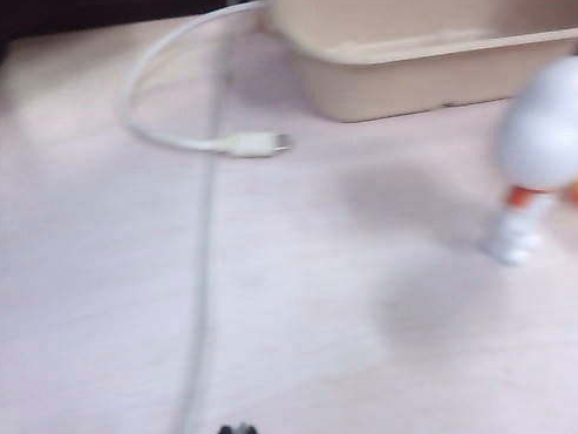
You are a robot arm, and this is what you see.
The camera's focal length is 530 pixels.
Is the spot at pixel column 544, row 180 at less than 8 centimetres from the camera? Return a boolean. false
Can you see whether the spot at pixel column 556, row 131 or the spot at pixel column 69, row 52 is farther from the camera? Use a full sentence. Given the spot at pixel column 556, row 131 and the spot at pixel column 69, row 52, the farther one from the lens is the spot at pixel column 69, row 52.
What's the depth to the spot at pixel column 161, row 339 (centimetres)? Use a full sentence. In this image, the depth of the spot at pixel column 161, row 339 is roughly 20.4 centimetres.
